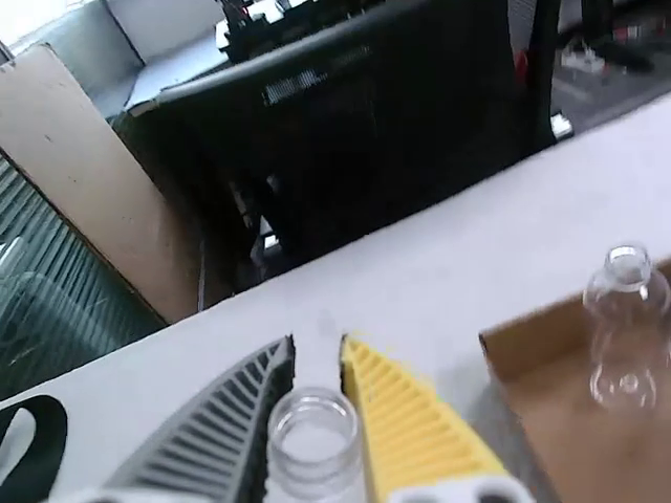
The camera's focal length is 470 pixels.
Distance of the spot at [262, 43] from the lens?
Maybe 0.819 m.

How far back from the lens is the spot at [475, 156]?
Somewhere near 0.689 m.

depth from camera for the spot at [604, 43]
Roughly 1.822 m.

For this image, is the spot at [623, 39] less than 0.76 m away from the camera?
no

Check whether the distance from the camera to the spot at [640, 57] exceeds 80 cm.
yes

